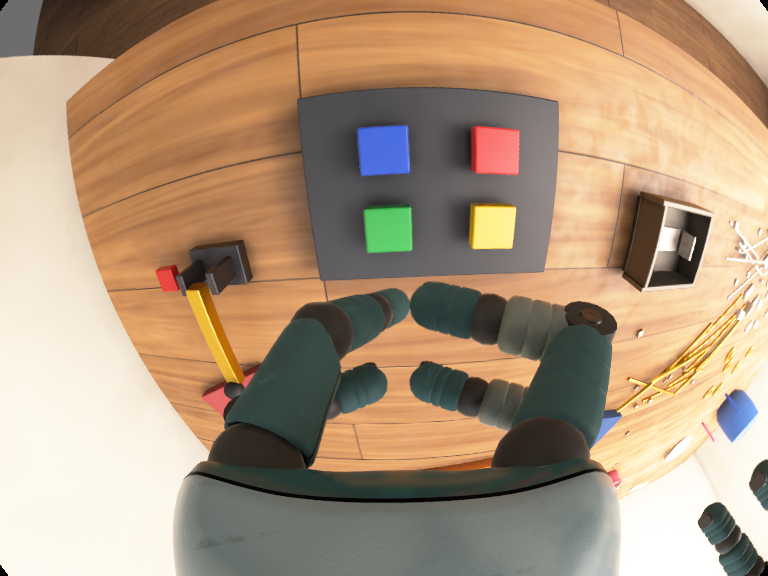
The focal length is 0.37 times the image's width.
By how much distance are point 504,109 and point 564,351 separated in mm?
234

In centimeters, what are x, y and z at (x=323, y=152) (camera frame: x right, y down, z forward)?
(-5.3, -11.8, 22.6)

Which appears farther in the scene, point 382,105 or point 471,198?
point 471,198

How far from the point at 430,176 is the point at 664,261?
15.47 inches

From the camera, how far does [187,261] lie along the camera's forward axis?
310 millimetres

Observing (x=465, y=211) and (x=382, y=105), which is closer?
(x=382, y=105)

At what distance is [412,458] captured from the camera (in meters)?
0.513

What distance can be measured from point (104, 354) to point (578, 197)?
36.93 inches

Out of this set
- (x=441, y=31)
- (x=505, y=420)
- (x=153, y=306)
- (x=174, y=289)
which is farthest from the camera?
(x=153, y=306)

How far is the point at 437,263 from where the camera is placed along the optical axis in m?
0.275

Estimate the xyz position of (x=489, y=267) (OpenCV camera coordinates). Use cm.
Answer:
(10.7, -2.1, 27.5)

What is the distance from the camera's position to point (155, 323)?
36.3 cm

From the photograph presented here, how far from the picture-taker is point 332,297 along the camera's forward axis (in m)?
0.330

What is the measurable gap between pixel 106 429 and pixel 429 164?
0.840 metres

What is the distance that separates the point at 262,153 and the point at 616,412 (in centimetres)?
80.3

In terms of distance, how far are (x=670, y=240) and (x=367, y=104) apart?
44.3 cm

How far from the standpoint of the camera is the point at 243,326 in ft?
1.168

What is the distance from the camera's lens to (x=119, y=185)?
25.4cm

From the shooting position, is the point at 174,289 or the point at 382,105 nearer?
the point at 382,105

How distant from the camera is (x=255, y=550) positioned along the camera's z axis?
0.021 metres

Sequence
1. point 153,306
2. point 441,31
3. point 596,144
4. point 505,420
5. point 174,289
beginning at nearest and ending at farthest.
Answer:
1. point 505,420
2. point 441,31
3. point 596,144
4. point 174,289
5. point 153,306

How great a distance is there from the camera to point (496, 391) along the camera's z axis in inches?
3.63

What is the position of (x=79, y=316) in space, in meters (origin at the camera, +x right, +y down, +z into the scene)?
(-0.670, 0.063, 0.367)
